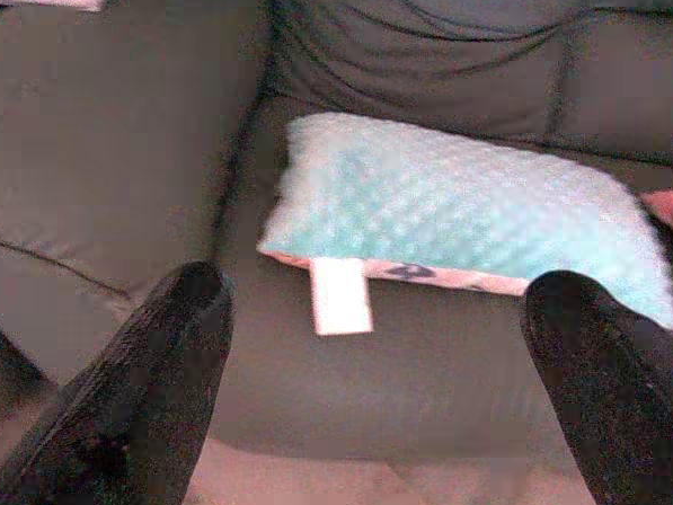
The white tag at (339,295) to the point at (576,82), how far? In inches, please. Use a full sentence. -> In the real scene, the white tag at (339,295) and the point at (576,82) are separated by 26.3 inches, point to point.
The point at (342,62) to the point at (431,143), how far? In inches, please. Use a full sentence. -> In the real scene, the point at (342,62) and the point at (431,143) are separated by 11.4 inches, point to point.
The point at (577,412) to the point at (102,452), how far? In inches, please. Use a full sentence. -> In the real scene, the point at (577,412) and the point at (102,452) are separated by 2.9 inches, point to point.
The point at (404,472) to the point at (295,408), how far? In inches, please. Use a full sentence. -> In the real scene, the point at (404,472) and the point at (295,408) are separated by 17.4 inches, point to point.
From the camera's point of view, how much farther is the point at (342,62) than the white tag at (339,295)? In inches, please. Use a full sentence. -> The range offset of the point at (342,62) beyond the white tag at (339,295) is 12.0 inches.
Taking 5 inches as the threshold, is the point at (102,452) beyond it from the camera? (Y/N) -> N
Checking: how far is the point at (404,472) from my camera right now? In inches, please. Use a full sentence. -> The range from the camera to the point at (404,472) is 30.6 inches.
